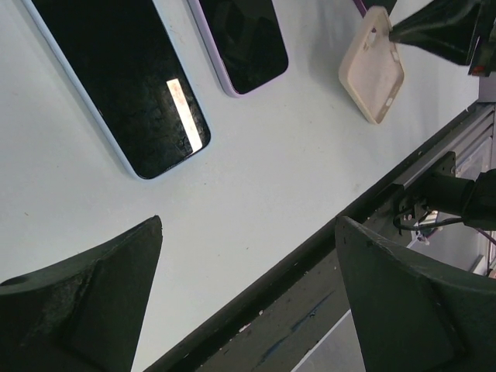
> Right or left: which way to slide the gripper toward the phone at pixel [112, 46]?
left
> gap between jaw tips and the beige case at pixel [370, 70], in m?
0.269 meters
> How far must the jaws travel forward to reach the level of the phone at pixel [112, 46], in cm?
11.8 centimeters
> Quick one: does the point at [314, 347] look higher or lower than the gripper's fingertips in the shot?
lower
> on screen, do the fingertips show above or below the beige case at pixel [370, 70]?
below
